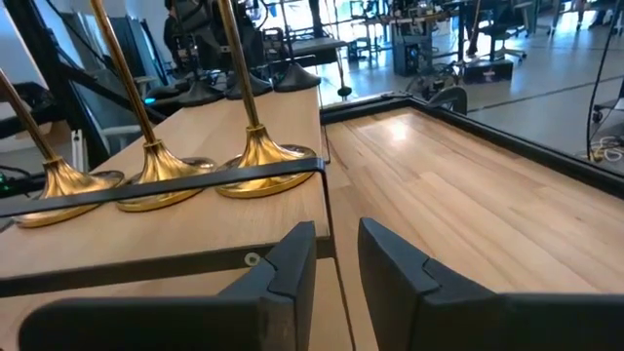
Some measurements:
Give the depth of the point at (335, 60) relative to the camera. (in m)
~1.148m
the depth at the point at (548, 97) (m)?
~3.158m
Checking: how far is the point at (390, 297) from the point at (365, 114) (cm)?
~73.4cm
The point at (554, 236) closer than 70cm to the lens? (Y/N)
Y
